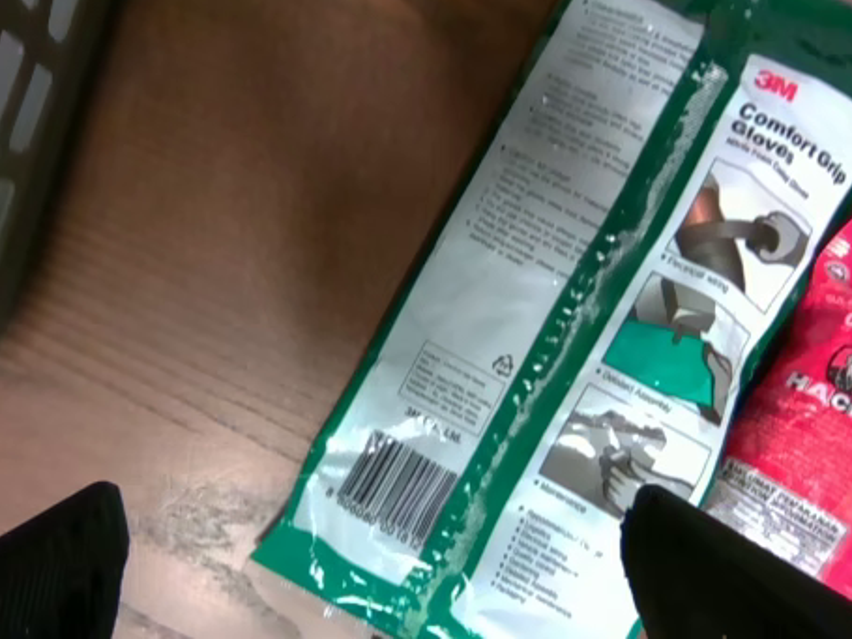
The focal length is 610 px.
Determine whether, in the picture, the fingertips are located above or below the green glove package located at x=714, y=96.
Below.
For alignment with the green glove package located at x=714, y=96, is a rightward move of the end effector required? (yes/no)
Yes.
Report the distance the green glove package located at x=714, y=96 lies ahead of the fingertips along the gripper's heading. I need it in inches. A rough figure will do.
6
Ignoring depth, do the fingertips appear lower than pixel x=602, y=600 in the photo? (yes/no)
No.
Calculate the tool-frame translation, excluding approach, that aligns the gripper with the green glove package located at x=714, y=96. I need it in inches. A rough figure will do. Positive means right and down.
5, -2
